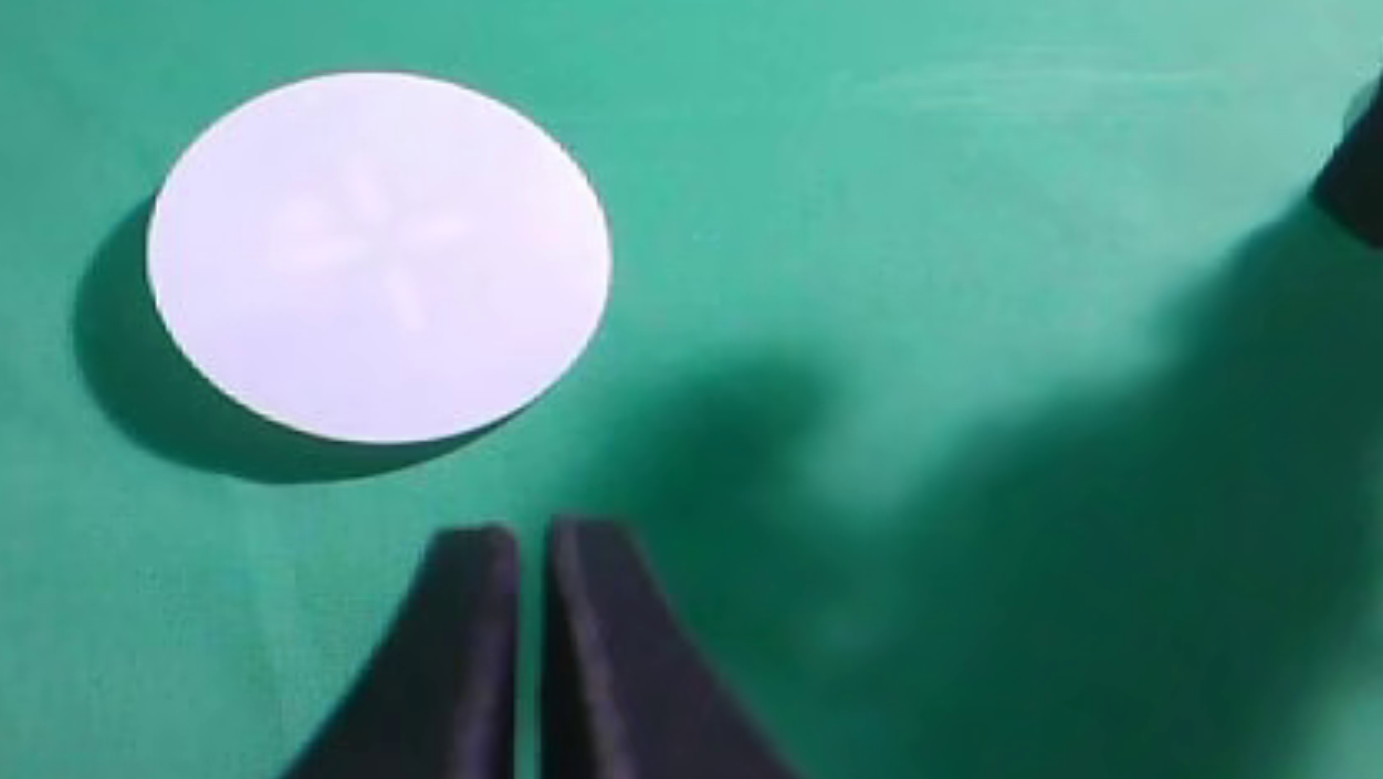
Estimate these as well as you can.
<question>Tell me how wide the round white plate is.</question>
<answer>118 mm.</answer>
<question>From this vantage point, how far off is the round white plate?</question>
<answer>420 mm.</answer>
